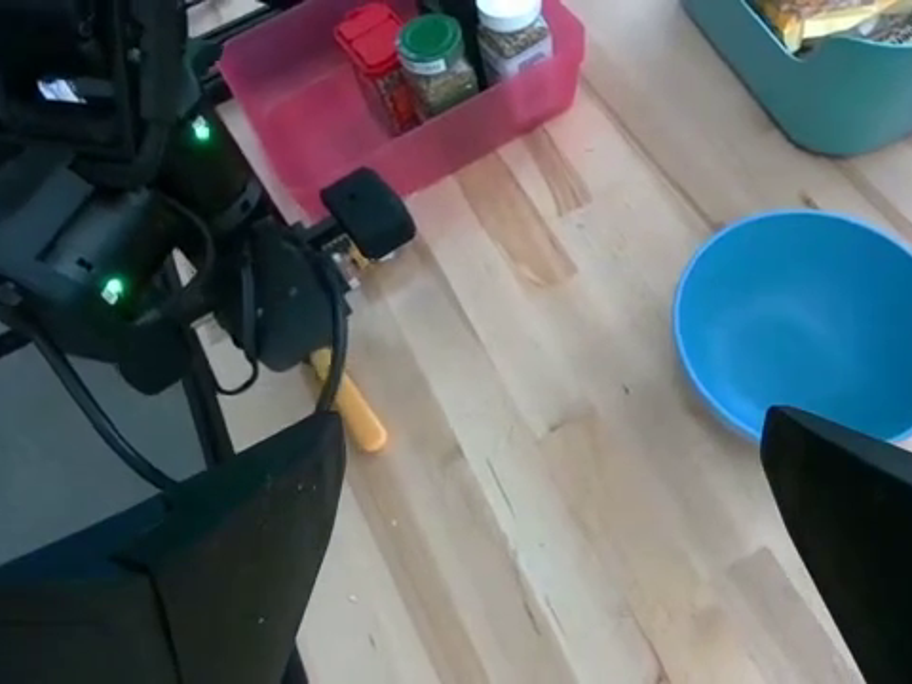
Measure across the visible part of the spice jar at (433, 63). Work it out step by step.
True size: about 4.1 cm
Edges: (405, 73), (463, 54)
Apparent size = sqrt((463 - 405)^2 + (73 - 54)^2) = 61 px
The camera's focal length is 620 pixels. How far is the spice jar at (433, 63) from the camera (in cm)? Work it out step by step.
Distance from the camera = focal length * true size / apparent size = 620 * 4.1 / 61 = 41.7 cm
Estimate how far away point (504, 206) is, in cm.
48.4
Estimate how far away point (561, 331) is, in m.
0.43
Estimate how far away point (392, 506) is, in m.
0.40
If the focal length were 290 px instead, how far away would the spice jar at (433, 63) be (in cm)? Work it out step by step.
Distance from the camera = focal length * true size / apparent size = 290 * 4.1 / 61 = 19.5 cm
